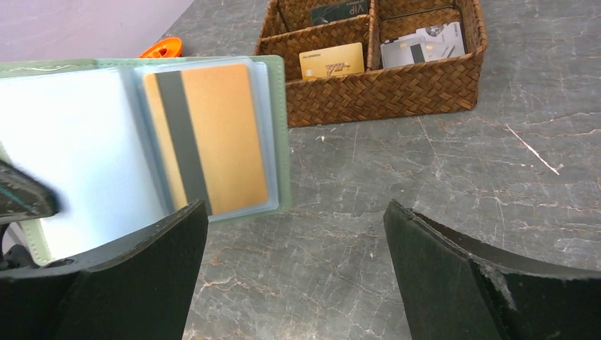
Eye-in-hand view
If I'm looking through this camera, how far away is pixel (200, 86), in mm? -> ~162 mm
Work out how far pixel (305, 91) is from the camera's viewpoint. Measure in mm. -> ~353 mm
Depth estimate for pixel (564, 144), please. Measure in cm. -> ~29.0 cm
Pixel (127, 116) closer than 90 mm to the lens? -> no
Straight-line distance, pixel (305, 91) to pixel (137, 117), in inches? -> ~9.0 in
